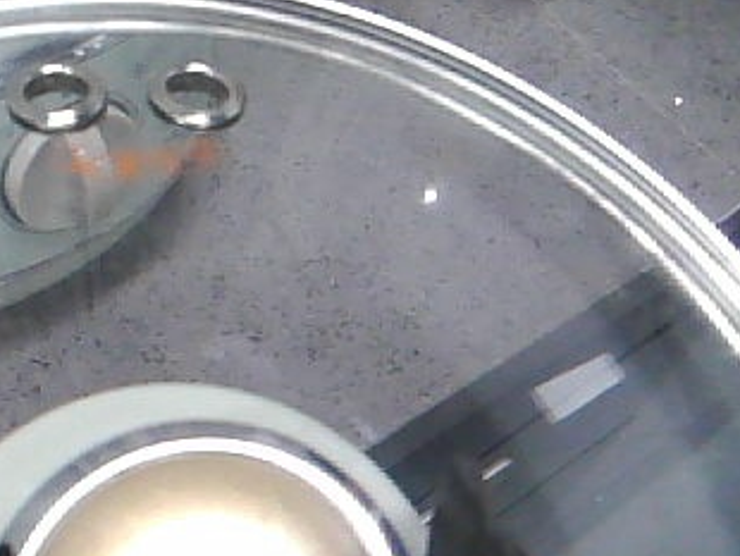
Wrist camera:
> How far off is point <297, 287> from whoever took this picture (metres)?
0.398 m.
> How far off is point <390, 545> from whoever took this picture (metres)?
0.112 m.
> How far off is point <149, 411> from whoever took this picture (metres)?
0.124 m.
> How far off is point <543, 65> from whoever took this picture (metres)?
0.487 m.
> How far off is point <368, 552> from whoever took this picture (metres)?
0.111 m.
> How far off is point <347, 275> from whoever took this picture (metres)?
0.406 m.
